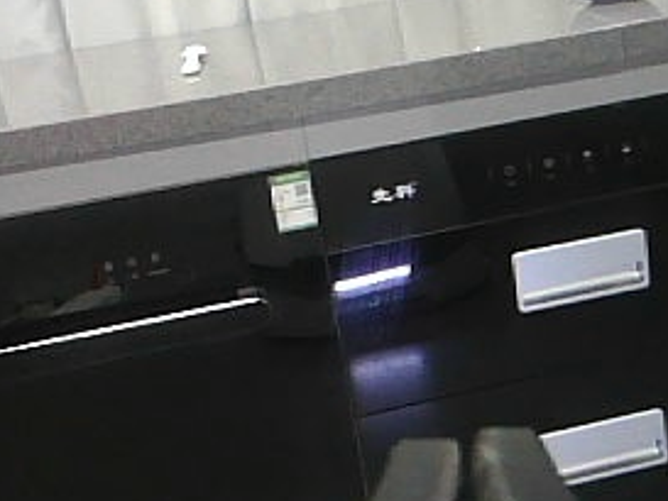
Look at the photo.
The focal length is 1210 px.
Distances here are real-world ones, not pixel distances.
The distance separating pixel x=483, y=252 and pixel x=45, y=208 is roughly 48 centimeters.
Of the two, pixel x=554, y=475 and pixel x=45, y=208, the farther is pixel x=45, y=208.
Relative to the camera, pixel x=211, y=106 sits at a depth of 129 centimeters.
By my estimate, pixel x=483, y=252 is 139 centimeters from the camera.
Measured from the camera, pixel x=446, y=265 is 139 centimeters away.
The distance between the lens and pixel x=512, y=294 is 141 centimeters.
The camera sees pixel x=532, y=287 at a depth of 141 centimeters.
